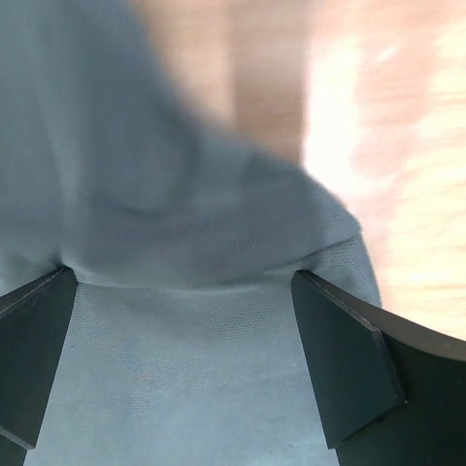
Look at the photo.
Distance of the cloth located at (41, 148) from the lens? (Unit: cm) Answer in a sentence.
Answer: I'd estimate 12.8 centimetres.
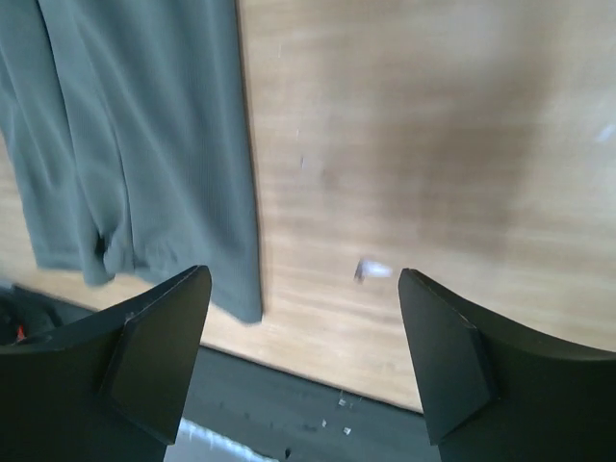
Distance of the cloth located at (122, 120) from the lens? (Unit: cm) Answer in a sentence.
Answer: I'd estimate 20.4 centimetres.
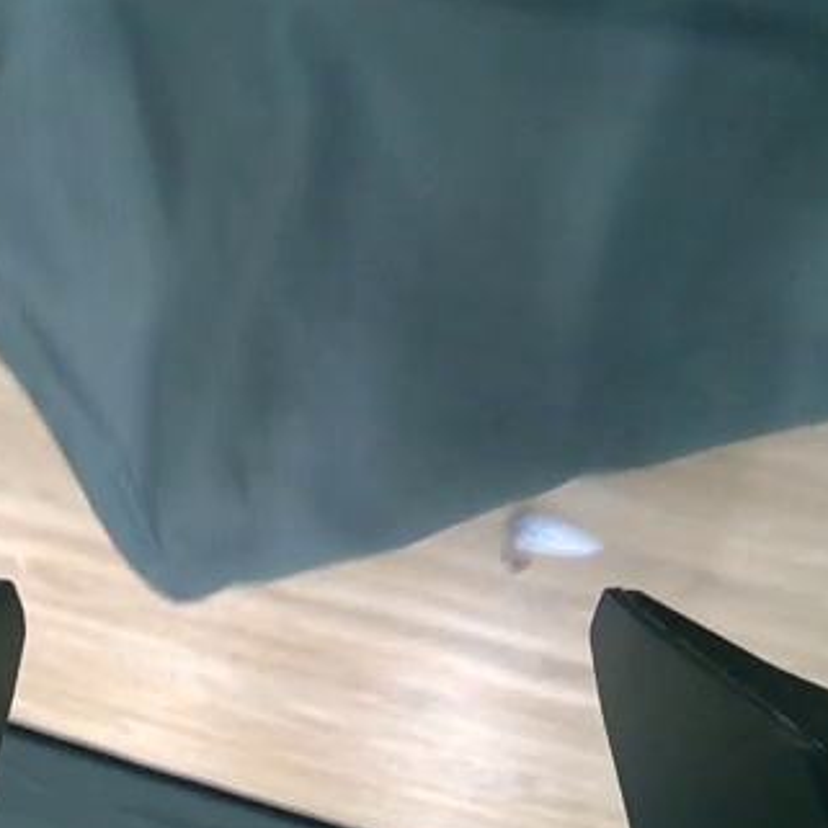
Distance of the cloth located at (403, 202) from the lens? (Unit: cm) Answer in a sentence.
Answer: I'd estimate 16.1 centimetres.
